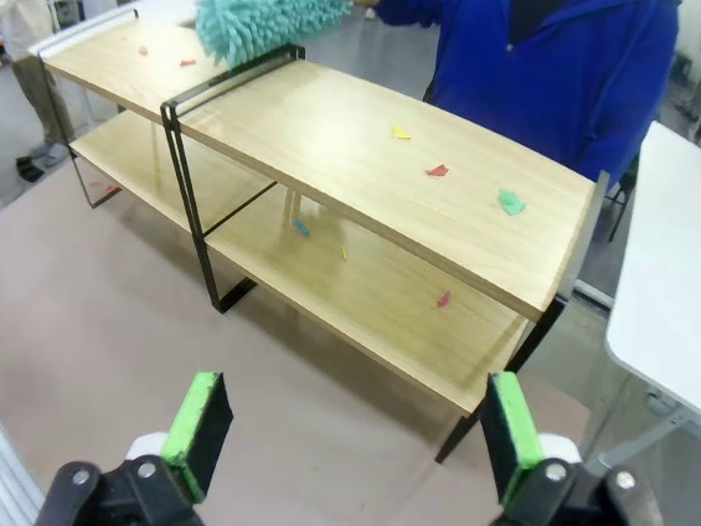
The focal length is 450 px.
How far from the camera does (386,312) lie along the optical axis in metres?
0.510

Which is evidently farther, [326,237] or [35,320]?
[35,320]

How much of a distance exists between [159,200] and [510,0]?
58.7cm

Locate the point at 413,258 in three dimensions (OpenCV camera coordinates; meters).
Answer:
(0.081, -0.006, 0.571)

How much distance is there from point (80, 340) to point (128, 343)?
0.090m

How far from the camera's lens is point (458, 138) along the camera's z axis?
434 mm

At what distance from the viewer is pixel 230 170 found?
0.672 metres

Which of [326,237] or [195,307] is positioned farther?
[195,307]

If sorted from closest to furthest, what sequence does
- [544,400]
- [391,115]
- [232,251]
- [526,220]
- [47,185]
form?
[526,220], [391,115], [232,251], [544,400], [47,185]

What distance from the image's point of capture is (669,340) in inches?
27.80

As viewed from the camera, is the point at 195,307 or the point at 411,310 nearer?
the point at 411,310

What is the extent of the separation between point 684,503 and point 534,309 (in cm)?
169.5

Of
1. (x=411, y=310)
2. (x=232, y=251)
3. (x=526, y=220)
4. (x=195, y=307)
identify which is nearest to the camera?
(x=526, y=220)

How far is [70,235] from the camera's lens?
773mm

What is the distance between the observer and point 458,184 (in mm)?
386

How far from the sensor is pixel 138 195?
2.035 feet

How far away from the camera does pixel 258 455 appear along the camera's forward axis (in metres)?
0.540

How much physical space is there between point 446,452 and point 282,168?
1.329 feet

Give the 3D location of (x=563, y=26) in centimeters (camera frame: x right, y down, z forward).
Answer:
(29.2, -32.3, 50.7)

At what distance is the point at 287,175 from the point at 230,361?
0.351 m

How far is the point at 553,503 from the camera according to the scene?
0.076 meters

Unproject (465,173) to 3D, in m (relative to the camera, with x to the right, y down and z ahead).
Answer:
(0.105, -0.082, 0.397)

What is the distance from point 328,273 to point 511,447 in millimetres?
451
